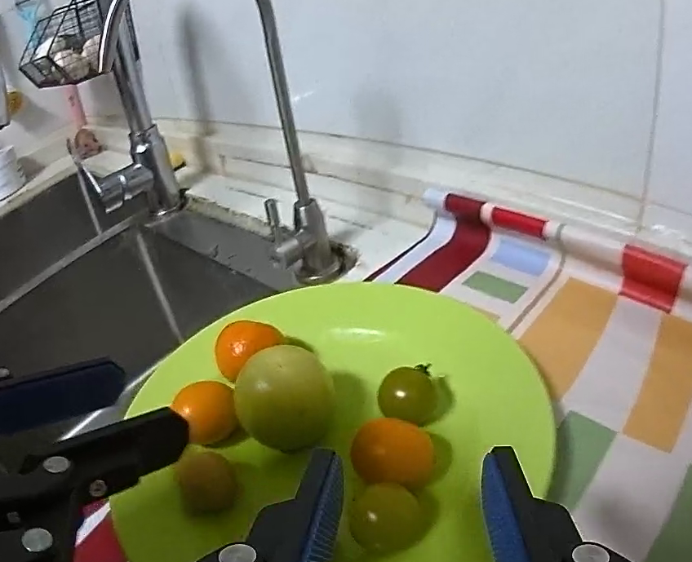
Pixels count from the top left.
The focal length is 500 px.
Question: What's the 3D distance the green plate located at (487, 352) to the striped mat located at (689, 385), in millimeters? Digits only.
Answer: 118

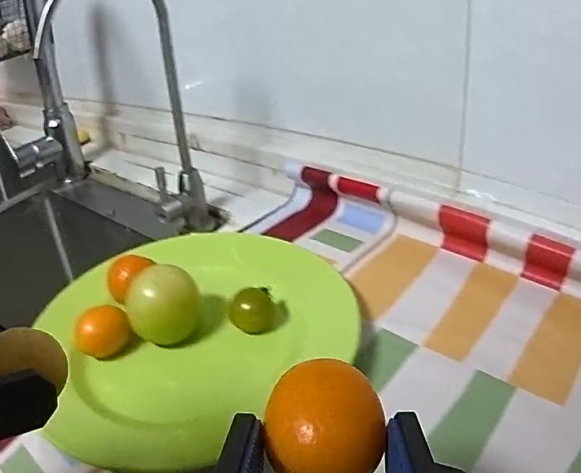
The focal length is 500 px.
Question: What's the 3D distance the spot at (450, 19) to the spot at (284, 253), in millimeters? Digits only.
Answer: 211

